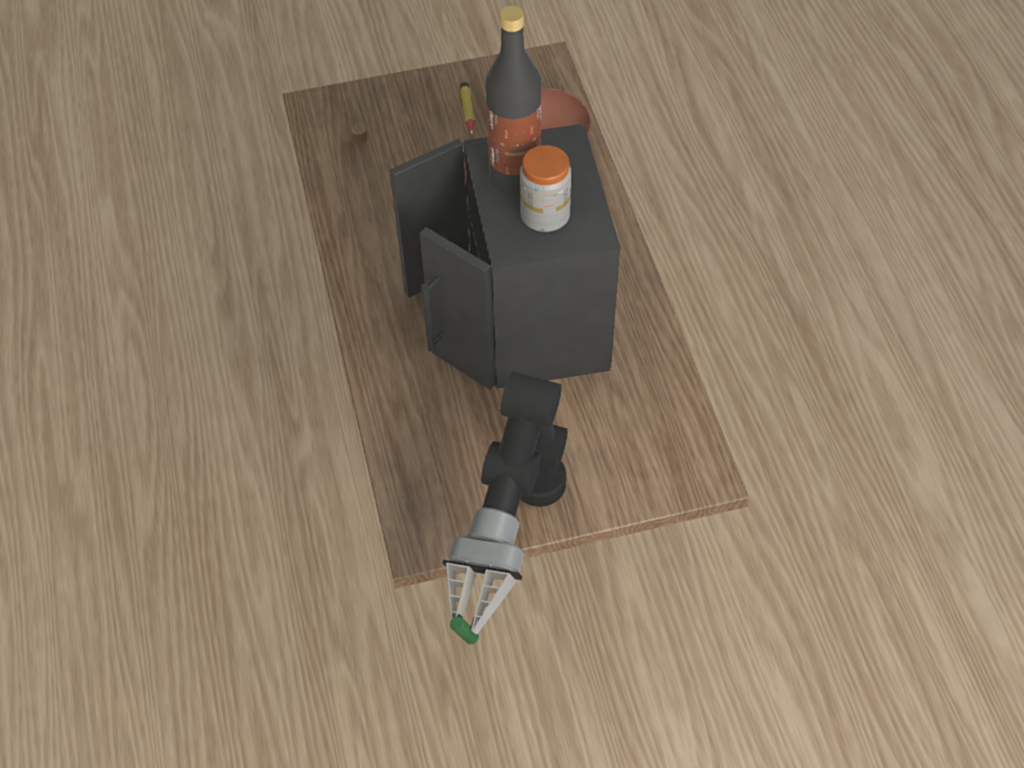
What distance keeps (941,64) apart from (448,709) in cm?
214.7

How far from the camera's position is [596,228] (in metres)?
2.022

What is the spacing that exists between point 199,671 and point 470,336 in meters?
1.034

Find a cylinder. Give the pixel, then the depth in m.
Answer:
(463,630), 1.819 m

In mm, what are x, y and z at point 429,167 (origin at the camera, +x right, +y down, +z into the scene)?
(-123, -323, 2118)

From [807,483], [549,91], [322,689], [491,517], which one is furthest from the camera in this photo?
[807,483]

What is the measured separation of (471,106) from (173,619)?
3.828ft

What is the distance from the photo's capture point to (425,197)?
216.4cm

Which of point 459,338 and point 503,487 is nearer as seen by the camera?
point 503,487

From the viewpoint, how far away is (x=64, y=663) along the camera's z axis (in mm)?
2768

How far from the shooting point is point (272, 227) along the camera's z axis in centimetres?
340.4

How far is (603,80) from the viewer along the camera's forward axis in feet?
12.058

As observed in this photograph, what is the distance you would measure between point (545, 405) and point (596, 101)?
1.951 metres

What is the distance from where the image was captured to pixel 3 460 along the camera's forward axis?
3.037m

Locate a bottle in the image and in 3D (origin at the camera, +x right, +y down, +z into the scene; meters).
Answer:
(511, 105), at (-0.001, -0.376, 1.918)

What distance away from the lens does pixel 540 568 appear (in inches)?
113.04

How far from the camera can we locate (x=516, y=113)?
1.930m

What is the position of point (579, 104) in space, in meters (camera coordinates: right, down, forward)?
(0.120, -0.497, 2.524)

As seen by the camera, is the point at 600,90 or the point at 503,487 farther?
the point at 600,90
